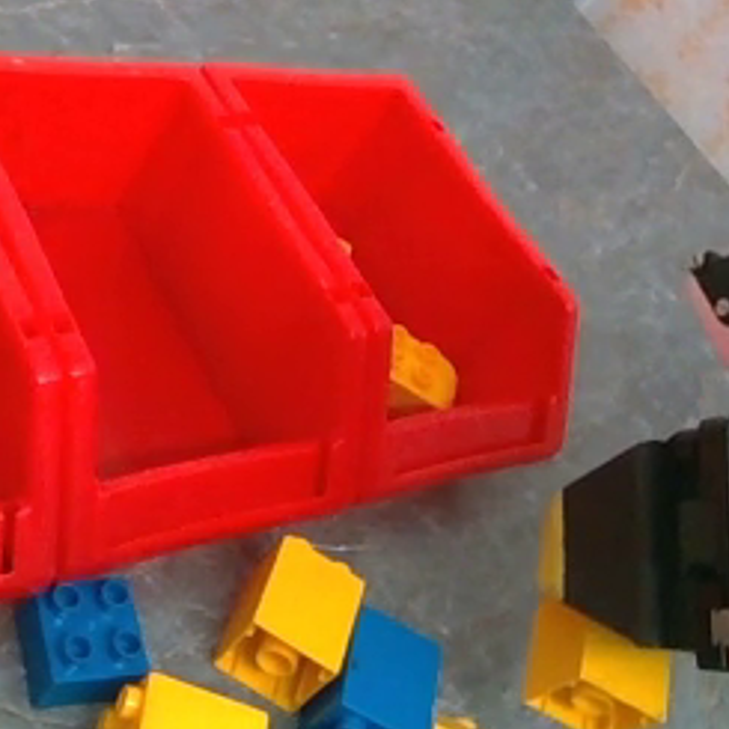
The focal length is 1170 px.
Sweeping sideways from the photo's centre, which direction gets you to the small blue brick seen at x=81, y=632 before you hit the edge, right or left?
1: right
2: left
2
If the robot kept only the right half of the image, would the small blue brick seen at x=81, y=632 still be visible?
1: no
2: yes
1
